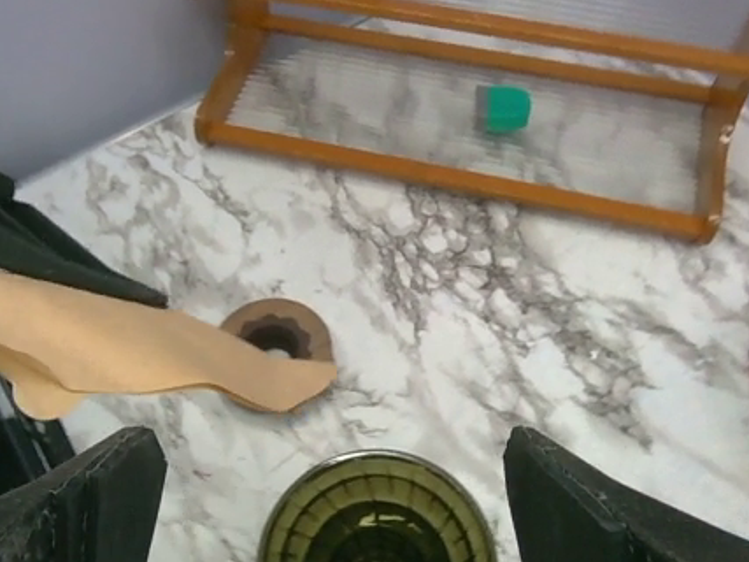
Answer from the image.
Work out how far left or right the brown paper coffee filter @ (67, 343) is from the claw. Left by 0.073 metres.
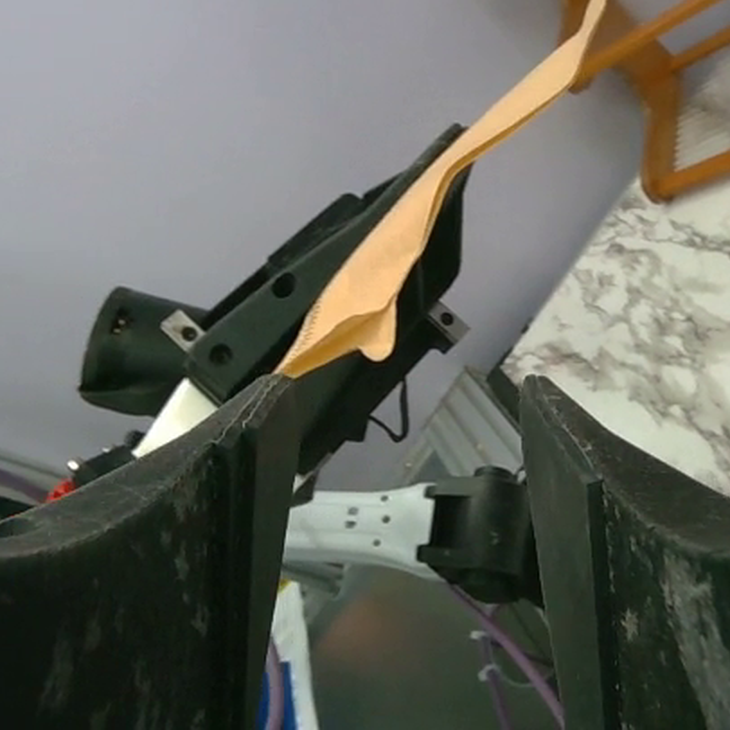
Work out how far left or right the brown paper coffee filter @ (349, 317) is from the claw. Left by 0.015 metres.
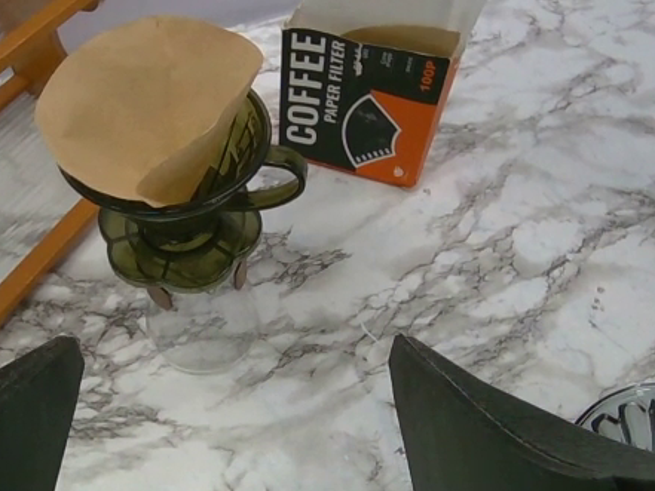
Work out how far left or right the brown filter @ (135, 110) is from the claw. Left by 0.053 metres.
